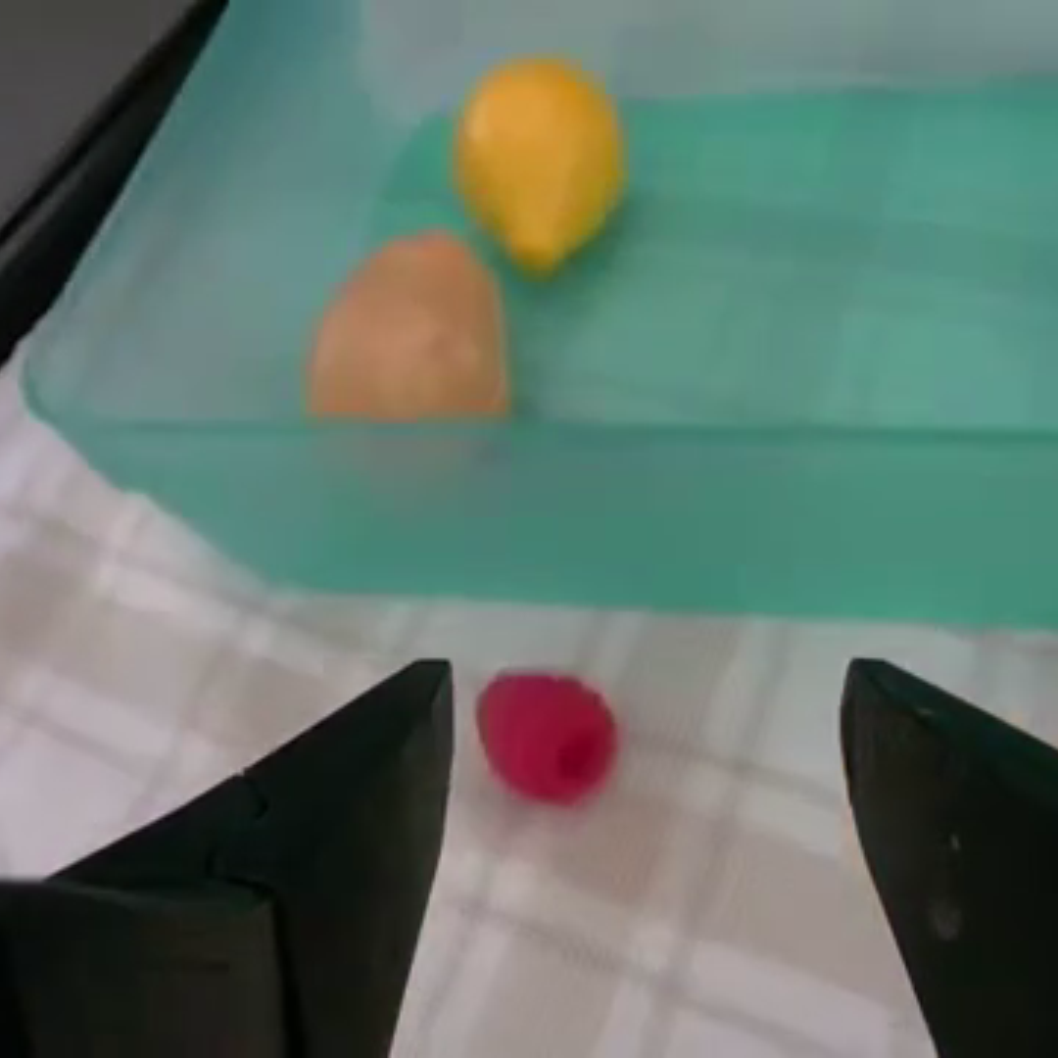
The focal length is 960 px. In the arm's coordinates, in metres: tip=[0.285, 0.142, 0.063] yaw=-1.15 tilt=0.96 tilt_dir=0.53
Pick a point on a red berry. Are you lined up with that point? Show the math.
Red berry: at (548, 724)
Where the gripper would land, going straight down: (690, 864)
Error right in the image ≈ -0.022 m
Error up in the image ≈ 0.023 m
Image right, in the arm's axes = (cos(yaw), sin(yaw)) = (cos(-1.15), sin(-1.15)) = (0.408, -0.913)
Image up, in the arm's axes = (-sin(yaw), cos(yaw)) = (0.913, 0.408)
Move = error right × image right + error up × image up = -0.022 × (0.408, -0.913) + 0.023 × (0.913, 0.408) = (0.012, 0.029) m
Target = tip + move = (0.285, 0.142) + (0.012, 0.029) = (0.297, 0.171) m
Distance to move = √(0.012² + 0.029²) = 0.031 m
Lined up (within 0.02 m)? 0.031 ≥ 0.02, so no
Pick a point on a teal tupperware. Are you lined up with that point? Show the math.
Teal tupperware: at (1006, 351)
Where the gripper would land, going straight down: (690, 864)
Error right in the image ≈ 0.079 m
Error up in the image ≈ 0.107 m
Image right, in the arm's axes = (cos(yaw), sin(yaw)) = (cos(-1.15), sin(-1.15)) = (0.408, -0.913)
Image up, in the arm's axes = (-sin(yaw), cos(yaw)) = (0.913, 0.408)
Move = error right × image right + error up × image up = 0.079 × (0.408, -0.913) + 0.107 × (0.913, 0.408) = (0.130, -0.028) m
Target = tip + move = (0.285, 0.142) + (0.130, -0.028) = (0.415, 0.114) m
Distance to move = √(0.130² + (-0.028)²) = 0.133 m
Lined up (within 0.02 m)? 0.133 ≥ 0.02, so no
